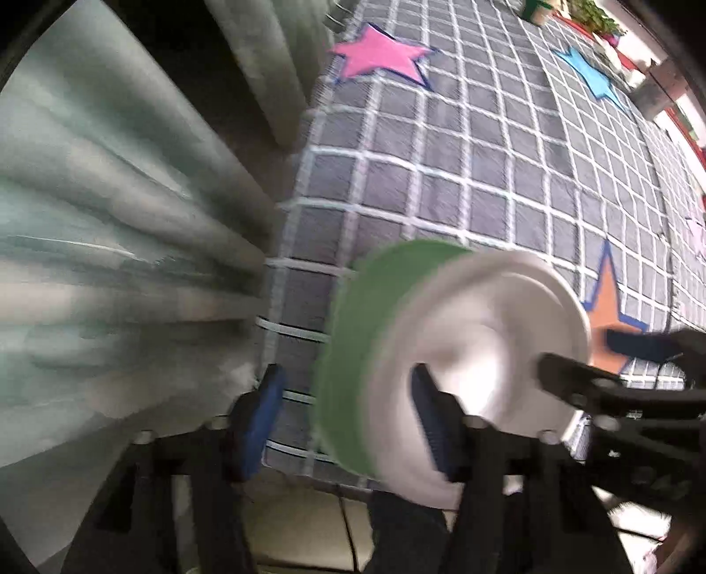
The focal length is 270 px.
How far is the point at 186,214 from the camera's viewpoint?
34.4 cm

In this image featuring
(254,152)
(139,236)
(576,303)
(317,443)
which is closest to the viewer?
(576,303)

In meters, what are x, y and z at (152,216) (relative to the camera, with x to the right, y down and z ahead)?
(-0.272, -0.113, 0.289)

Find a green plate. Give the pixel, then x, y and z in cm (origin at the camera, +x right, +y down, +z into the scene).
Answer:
(353, 348), at (0.2, 2.5, 13.2)

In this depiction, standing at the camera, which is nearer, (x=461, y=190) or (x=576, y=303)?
(x=576, y=303)

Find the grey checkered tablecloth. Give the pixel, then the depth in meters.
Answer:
(485, 176), 0.181 meters

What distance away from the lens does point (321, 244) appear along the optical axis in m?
0.179

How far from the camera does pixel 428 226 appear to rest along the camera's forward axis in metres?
0.180

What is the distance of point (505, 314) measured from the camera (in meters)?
0.146

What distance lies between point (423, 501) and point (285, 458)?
0.386 ft

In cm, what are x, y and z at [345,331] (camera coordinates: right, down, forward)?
(-0.2, 1.6, 13.3)

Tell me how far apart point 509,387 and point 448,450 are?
11.2 cm

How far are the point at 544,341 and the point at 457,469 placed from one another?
4.78 inches

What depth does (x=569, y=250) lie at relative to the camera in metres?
0.174

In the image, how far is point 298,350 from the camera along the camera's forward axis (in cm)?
17.8

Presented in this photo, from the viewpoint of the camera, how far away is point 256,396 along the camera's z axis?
91 millimetres

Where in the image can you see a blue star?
(587, 74)

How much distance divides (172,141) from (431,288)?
37.9 cm

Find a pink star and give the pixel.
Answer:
(384, 55)

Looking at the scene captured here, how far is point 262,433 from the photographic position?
0.275ft

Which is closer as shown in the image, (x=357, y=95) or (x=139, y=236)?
(x=357, y=95)
